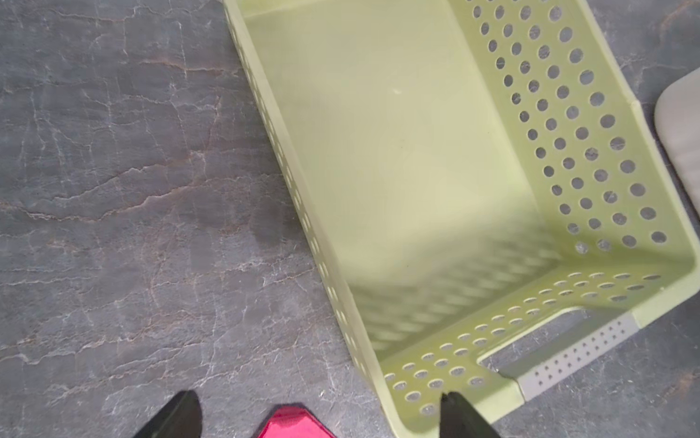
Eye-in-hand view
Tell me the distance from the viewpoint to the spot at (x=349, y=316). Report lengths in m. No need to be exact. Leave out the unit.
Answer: 0.14
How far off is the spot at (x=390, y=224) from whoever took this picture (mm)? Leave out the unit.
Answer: 242
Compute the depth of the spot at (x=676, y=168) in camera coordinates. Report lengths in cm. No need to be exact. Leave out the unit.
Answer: 32
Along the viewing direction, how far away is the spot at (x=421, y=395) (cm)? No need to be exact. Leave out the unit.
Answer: 17
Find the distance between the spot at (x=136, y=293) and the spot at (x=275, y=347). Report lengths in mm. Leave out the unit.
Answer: 97
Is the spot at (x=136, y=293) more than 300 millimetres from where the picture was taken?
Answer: no
